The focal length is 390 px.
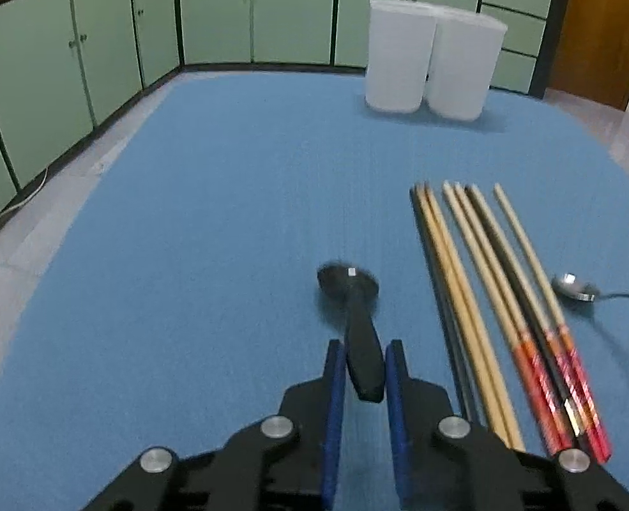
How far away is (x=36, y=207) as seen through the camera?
3.835 ft

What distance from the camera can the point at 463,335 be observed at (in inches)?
7.96

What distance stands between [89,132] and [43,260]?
77.3 cm

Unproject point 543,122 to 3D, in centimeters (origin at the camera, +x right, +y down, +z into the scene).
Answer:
(30.3, -18.2, 44.0)

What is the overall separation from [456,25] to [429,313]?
313 mm

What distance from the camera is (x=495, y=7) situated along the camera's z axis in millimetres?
1559

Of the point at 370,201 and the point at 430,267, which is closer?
the point at 430,267

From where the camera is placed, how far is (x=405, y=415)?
0.282ft

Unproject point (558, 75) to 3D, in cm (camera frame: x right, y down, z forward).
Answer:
(166.2, -128.6, 214.1)

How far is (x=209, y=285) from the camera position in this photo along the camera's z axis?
0.24 m

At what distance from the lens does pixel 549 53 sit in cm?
163.2

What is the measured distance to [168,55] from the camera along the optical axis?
6.464ft

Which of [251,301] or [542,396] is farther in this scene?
[251,301]

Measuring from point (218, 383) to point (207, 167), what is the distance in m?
0.21

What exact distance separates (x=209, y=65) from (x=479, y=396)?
95.45 inches

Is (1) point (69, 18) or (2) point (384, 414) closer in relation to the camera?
(2) point (384, 414)

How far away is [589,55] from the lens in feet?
6.44
